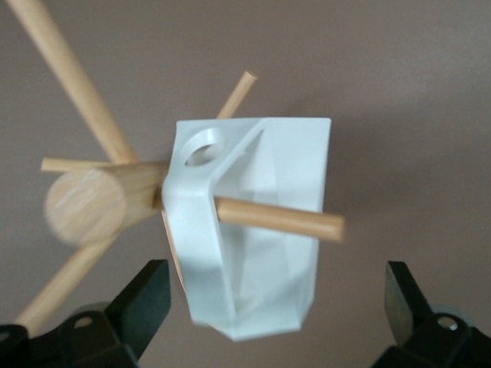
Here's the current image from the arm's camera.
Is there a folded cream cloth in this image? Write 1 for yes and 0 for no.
0
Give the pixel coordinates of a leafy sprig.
No leafy sprig visible
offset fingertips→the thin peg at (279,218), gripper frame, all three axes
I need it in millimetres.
3 to the right, 38 up, 28 back
